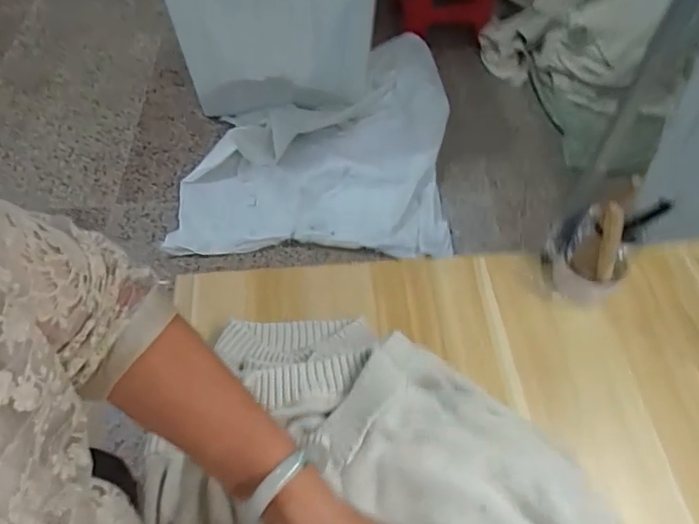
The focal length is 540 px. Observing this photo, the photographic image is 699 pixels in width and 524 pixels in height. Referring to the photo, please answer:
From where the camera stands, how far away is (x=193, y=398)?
36.5 cm

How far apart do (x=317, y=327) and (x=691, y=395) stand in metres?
0.43

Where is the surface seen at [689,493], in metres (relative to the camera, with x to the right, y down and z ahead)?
(0.362, 0.247, 0.579)

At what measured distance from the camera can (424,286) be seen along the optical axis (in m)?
0.71

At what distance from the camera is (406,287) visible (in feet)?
2.37

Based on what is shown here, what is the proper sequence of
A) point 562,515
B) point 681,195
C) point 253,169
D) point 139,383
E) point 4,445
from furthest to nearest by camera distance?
1. point 253,169
2. point 681,195
3. point 562,515
4. point 139,383
5. point 4,445

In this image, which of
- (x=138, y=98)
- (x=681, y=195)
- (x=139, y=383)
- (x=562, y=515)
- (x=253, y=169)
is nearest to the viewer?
(x=139, y=383)

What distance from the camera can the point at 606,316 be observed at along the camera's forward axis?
67.0cm

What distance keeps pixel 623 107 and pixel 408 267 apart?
1727 mm

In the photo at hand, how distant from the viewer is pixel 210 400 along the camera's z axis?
0.37 m

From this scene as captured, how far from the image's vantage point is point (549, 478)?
17.49 inches

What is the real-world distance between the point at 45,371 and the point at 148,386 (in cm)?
8.2

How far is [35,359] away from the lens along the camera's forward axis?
290mm

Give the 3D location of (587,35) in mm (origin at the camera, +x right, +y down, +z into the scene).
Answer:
(944, -899, 2154)

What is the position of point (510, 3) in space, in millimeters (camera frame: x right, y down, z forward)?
(689, -1106, 2326)

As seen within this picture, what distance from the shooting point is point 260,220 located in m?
1.70

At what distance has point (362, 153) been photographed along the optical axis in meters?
1.83

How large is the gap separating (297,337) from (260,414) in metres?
0.28

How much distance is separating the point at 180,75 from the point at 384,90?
781 mm

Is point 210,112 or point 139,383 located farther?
point 210,112

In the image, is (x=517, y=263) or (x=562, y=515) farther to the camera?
(x=517, y=263)

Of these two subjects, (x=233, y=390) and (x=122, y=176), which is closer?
(x=233, y=390)

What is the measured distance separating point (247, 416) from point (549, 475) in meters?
0.25
